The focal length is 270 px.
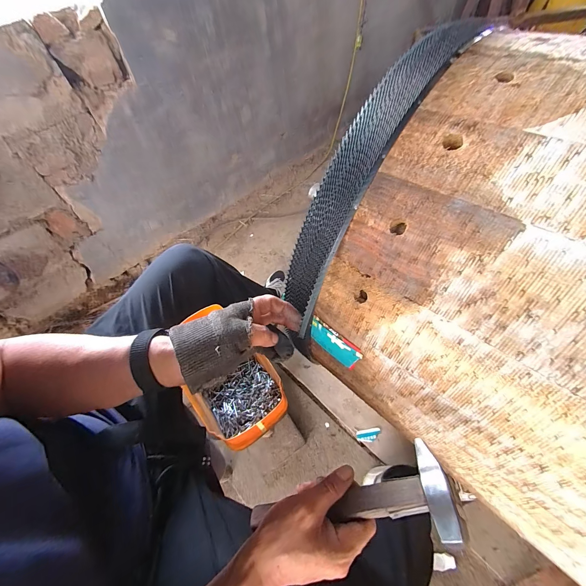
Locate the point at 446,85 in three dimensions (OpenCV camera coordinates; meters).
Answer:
(0.162, -0.220, 0.287)

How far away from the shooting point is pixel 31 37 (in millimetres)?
692

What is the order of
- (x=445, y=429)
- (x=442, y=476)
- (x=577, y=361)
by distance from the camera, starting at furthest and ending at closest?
(x=445, y=429) > (x=442, y=476) > (x=577, y=361)

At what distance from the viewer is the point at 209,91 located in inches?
42.59

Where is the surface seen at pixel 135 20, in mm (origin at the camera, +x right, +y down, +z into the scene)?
(-473, -820, 815)

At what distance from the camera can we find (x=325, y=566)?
10.01 inches

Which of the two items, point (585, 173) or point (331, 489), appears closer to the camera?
point (585, 173)

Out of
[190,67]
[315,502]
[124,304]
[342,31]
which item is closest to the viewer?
[315,502]

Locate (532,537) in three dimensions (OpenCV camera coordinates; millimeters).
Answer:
(286, 292, 323)

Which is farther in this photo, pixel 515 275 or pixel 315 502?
pixel 315 502

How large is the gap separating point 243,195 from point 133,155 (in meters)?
0.535

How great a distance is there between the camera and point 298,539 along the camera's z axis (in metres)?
0.261

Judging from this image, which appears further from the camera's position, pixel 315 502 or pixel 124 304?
pixel 124 304

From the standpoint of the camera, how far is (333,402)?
797 mm

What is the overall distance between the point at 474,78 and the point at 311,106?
1.453m

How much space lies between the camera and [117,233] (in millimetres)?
1063

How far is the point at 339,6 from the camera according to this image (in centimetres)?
128.1

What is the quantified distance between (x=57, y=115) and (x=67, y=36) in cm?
20.2

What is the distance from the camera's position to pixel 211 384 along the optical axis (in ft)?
1.001

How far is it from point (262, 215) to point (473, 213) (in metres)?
1.159

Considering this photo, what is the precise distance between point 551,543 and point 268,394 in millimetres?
364

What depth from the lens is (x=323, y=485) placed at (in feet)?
0.970

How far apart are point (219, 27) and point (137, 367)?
51.65 inches
